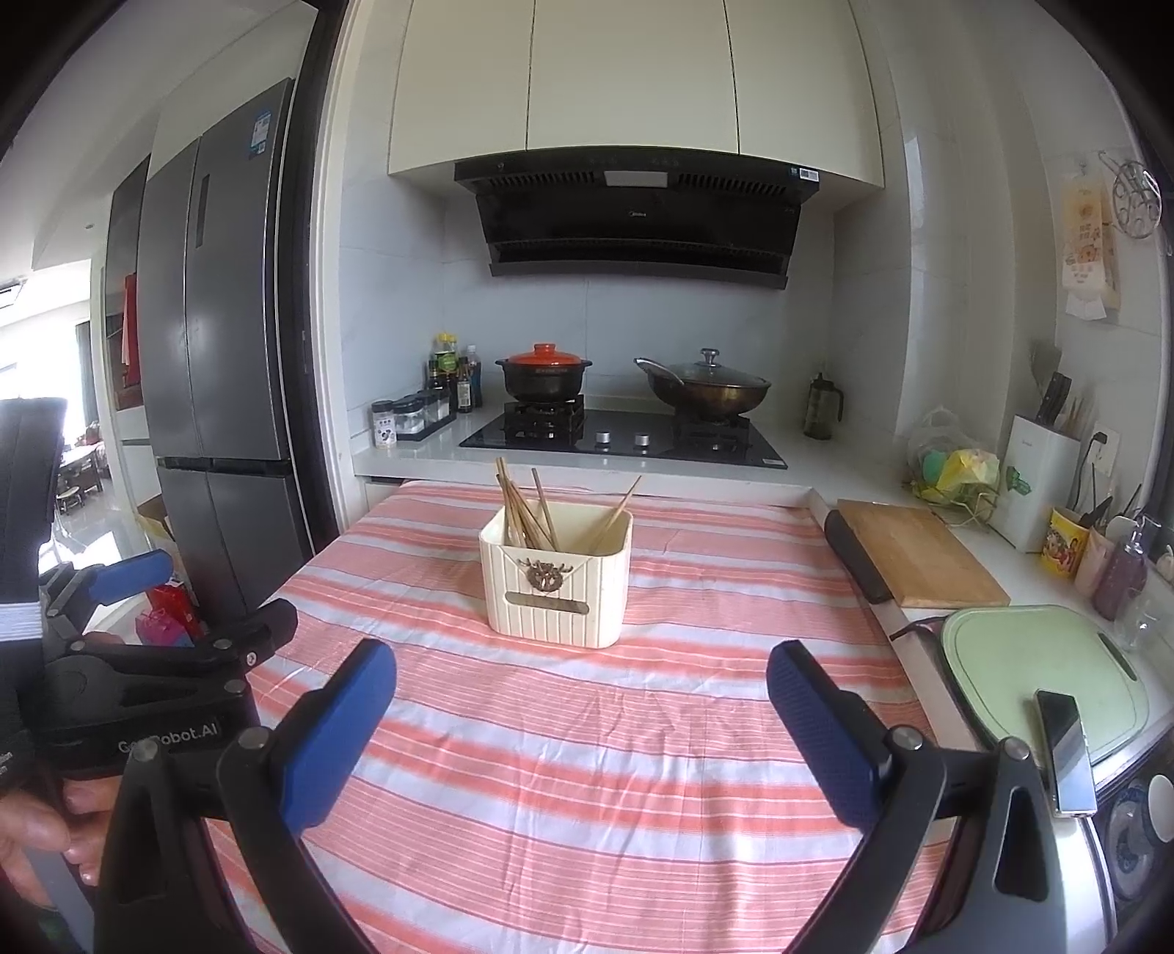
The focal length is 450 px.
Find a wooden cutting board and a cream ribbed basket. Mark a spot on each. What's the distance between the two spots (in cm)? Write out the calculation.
Wooden cutting board: at (927, 571), depth: about 49.7 cm
Cream ribbed basket: at (569, 597), depth: about 48.5 cm
Offset in the image plane: about 50.6 cm
Depth offset = 49.7 - 48.5 = 1.2 cm
Distance = sqrt(offset in the image plane^2 + depth offset^2) = sqrt(50.6^2 + 1.2^2) = 50.6 cm
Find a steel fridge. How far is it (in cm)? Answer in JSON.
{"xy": [210, 352], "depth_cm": 87.7}
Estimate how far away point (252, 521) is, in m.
1.058
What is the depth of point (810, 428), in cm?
123.3
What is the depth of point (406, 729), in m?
0.383
